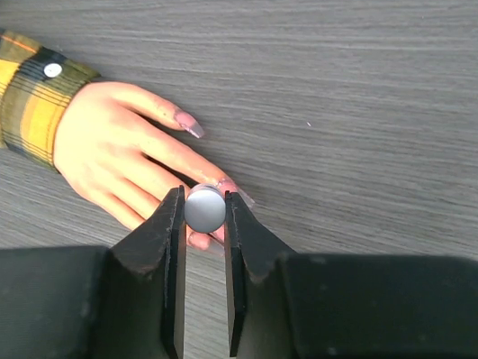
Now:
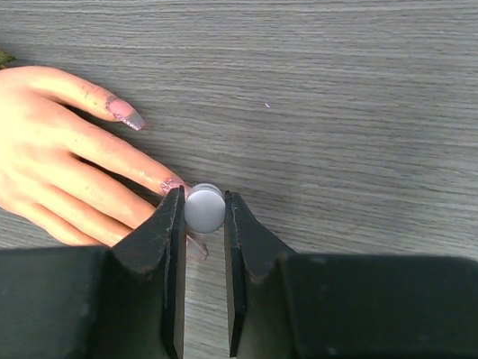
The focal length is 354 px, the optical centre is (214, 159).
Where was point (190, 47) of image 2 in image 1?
[246, 73]
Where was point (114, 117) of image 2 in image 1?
[180, 126]
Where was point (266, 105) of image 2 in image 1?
[308, 123]
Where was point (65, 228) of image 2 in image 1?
[131, 215]
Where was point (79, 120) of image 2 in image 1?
[151, 127]
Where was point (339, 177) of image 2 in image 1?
[368, 187]
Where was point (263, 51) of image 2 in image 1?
[307, 79]
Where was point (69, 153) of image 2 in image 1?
[141, 153]
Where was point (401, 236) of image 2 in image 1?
[420, 241]
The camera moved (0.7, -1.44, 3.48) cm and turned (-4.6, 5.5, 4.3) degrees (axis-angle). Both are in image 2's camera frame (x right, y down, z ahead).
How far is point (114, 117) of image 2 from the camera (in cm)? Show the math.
Same point in image 1: (180, 126)
Lens distortion: small
Corrected for the turn = (180, 126) rotated by (4.6, -5.5, -4.3) degrees = (141, 100)
Shift in x = 141 - 114 = 27 px
Pixels from centre = 141 - 214 = -73 px
Depth = (focal length · move right - pixels from centre · move ahead) / shift = (354 · 0.7 - (-73) · 3.48) / 27 = (247.8 - (-254.04)) / 27 = 501.84 / 27 = 18.6 cm
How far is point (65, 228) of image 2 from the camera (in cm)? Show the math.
Same point in image 1: (131, 215)
Lens distortion: small
Corrected for the turn = (131, 215) rotated by (4.6, -5.5, -4.3) degrees = (99, 195)
Shift in x = 99 - 65 = 34 px
Pixels from centre = 99 - 214 = -115 px
Depth = (focal length · move right - pixels from centre · move ahead) / shift = (354 · 0.7 - (-115) · 3.48) / 34 = (247.8 - (-400.2)) / 34 = 648 / 34 = 19.1 cm
